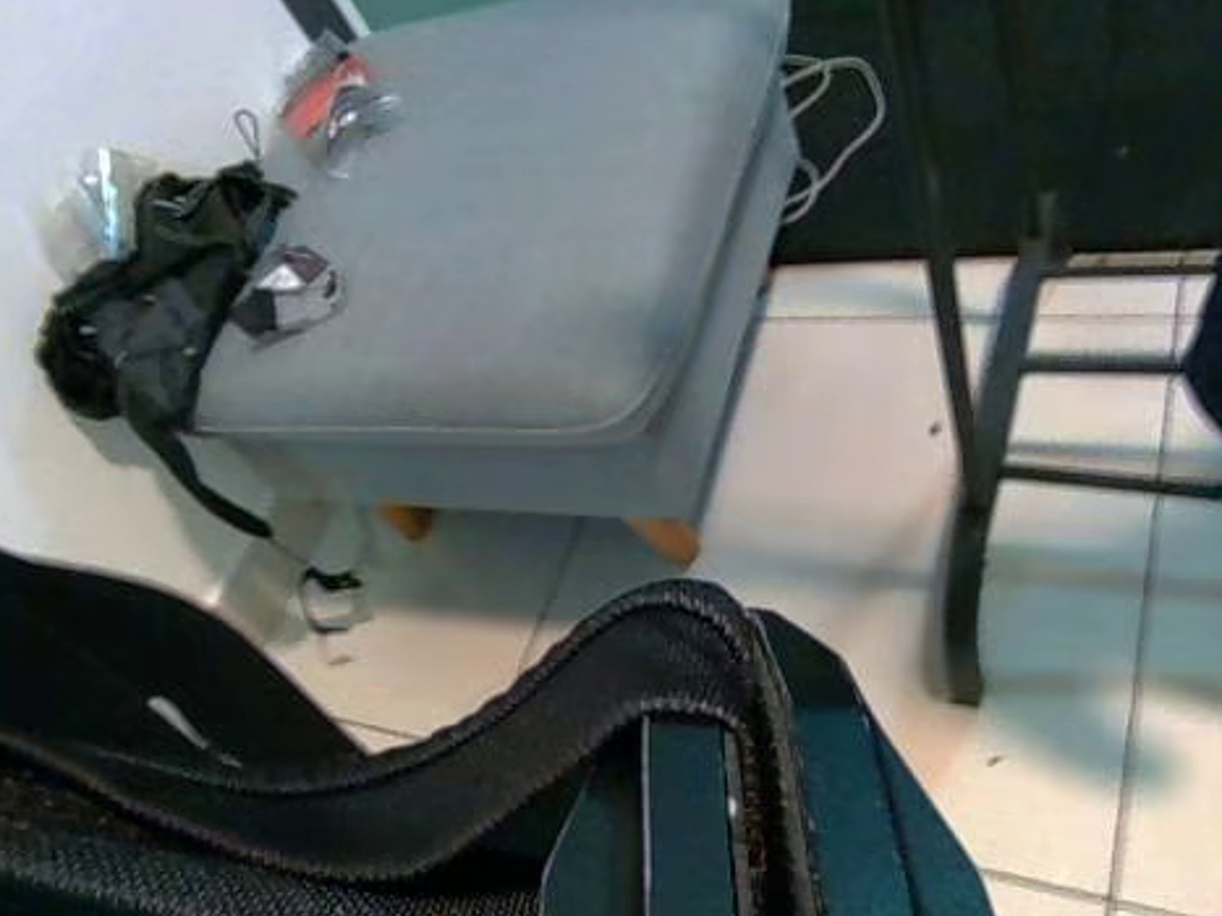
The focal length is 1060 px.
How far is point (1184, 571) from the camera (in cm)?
86.7
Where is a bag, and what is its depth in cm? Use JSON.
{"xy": [655, 901], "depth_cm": 7.0}
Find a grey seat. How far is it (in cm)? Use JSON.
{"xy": [550, 239], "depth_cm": 82.9}
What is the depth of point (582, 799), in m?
0.082
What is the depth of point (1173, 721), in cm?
80.7
